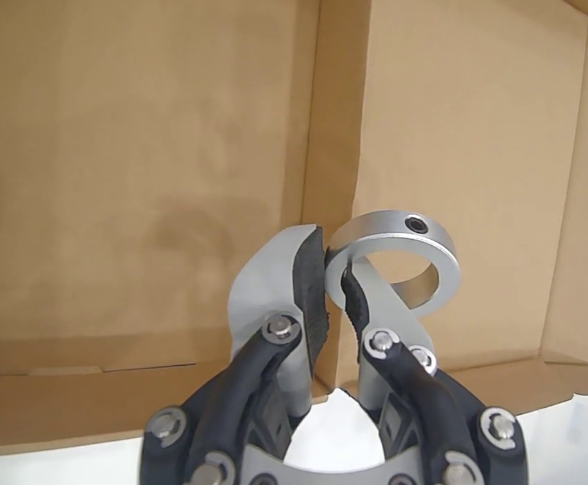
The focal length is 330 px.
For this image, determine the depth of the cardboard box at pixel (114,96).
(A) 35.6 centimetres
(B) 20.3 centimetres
B
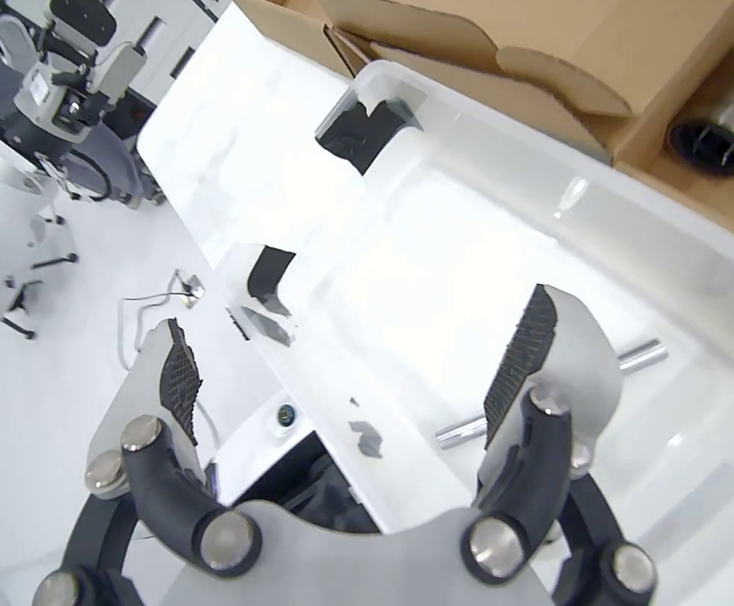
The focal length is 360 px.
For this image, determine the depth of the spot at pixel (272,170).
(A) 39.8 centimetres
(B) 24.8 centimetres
A
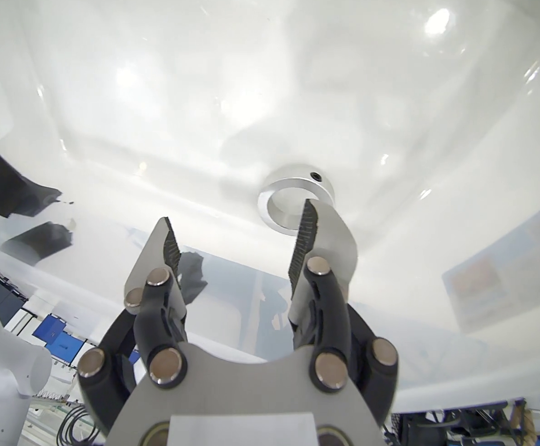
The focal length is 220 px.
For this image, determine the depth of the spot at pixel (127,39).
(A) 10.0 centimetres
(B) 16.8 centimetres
A
